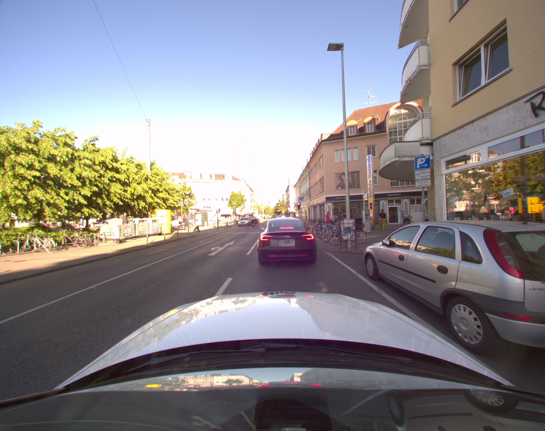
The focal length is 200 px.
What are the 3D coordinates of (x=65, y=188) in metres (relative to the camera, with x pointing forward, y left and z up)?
(11.97, 12.37, 1.52)

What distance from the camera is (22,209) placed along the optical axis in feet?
33.0

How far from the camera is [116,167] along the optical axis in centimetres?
1514

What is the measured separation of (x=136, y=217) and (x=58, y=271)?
12.8 meters

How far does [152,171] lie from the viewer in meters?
19.8

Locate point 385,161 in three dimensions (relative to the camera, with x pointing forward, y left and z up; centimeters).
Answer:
(983, -525, 252)

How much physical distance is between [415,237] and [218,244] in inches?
391

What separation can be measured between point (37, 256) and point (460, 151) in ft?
59.5

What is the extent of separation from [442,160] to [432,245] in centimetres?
726

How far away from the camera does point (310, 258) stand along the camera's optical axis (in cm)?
599

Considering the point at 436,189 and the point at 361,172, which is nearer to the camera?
the point at 436,189

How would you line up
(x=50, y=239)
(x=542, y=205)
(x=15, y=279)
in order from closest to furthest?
1. (x=542, y=205)
2. (x=15, y=279)
3. (x=50, y=239)

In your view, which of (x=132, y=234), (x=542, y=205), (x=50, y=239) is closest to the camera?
(x=542, y=205)

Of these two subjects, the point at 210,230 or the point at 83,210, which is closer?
the point at 83,210

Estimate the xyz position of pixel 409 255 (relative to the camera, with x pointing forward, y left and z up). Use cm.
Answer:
(331, -217, -66)

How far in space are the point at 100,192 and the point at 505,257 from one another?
1867 cm

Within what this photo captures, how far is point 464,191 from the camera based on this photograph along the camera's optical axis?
323 inches

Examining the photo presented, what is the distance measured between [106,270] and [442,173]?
1269 centimetres

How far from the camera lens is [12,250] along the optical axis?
32.5 ft

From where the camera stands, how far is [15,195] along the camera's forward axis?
31.5 feet

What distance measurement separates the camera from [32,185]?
10431 mm

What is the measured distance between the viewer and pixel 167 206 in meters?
21.5

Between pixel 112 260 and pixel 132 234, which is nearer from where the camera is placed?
pixel 112 260
